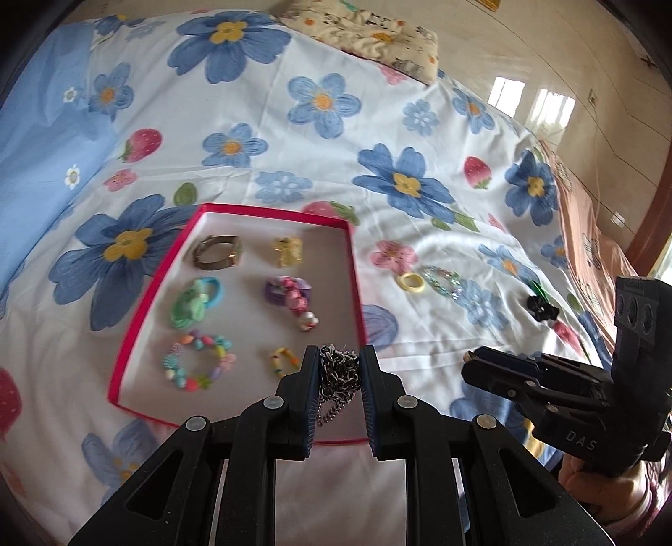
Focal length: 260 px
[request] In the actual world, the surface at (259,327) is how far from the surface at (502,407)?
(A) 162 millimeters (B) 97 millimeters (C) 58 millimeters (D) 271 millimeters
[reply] (D)
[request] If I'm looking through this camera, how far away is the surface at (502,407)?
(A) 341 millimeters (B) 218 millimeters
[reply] (B)
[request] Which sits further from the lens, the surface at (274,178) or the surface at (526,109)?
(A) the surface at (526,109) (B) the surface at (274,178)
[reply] (A)
